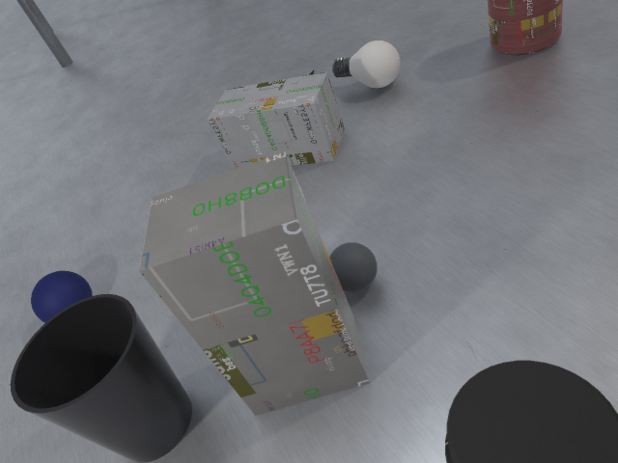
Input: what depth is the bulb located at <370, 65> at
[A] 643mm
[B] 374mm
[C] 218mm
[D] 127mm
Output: A
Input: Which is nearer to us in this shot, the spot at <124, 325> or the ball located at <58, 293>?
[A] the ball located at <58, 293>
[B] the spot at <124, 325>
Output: B
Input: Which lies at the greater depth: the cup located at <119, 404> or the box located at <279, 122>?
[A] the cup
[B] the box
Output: B
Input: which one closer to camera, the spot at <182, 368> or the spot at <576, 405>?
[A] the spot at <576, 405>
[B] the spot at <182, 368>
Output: A
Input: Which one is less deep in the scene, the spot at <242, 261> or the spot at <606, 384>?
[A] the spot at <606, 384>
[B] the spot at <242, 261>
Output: B
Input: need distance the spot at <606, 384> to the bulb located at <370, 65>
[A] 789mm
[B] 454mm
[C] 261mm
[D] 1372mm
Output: B
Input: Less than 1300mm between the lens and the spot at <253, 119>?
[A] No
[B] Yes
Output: B
